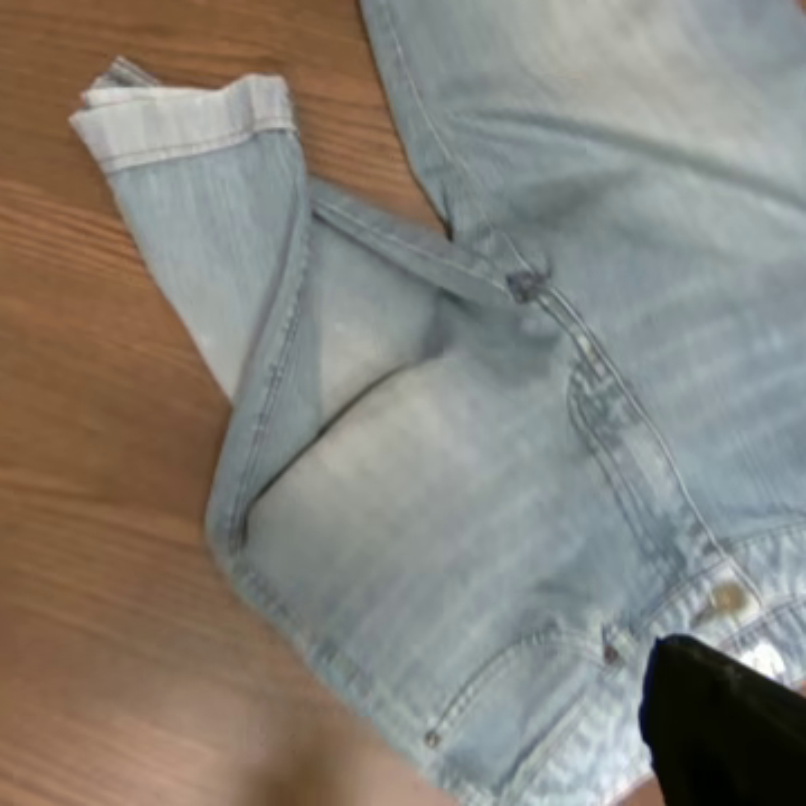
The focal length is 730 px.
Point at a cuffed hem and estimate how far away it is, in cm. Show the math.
Location: (144, 124)
Endpoints: (73, 123), (283, 81)
Size in pixels = sqrt((283 - 73)^2 + (123 - 81)^2) = 214 px
Actual size ≈ 12.6 cm
Depth = focal length * actual size / size in pixels = 730 * 12.6 / 214 = 43.0 cm
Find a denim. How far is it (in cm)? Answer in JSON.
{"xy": [625, 415], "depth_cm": 41.9}
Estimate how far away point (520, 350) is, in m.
0.424
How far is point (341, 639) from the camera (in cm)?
42.6
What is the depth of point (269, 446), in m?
0.433
